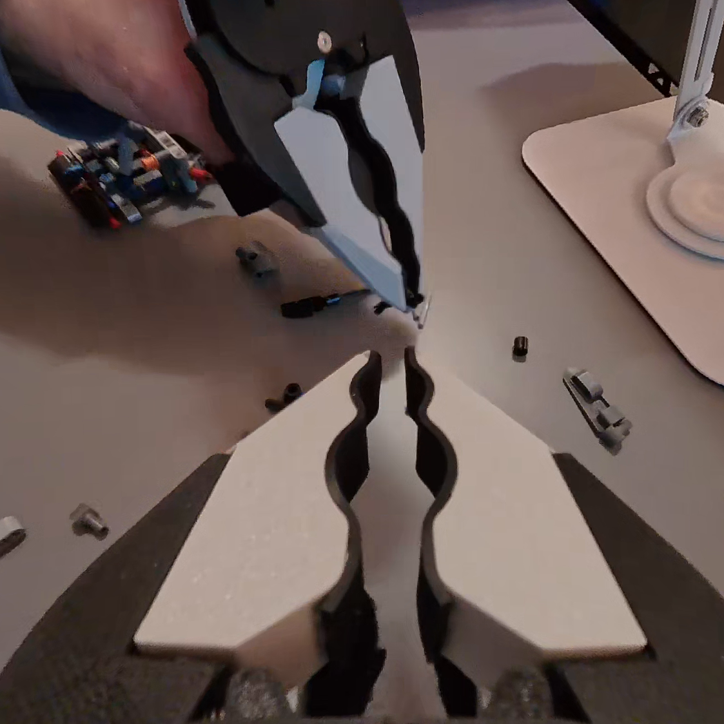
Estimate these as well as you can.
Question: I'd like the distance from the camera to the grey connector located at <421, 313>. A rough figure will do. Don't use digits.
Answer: two hundred eighty-four millimetres

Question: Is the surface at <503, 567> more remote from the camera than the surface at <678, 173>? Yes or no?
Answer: no

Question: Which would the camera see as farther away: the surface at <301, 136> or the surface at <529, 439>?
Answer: the surface at <301, 136>

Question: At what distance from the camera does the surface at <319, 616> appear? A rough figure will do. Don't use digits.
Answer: sixty-six millimetres

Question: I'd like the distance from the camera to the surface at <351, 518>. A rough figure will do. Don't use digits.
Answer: seventy-nine millimetres

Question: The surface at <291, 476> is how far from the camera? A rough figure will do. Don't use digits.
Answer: eighty-nine millimetres

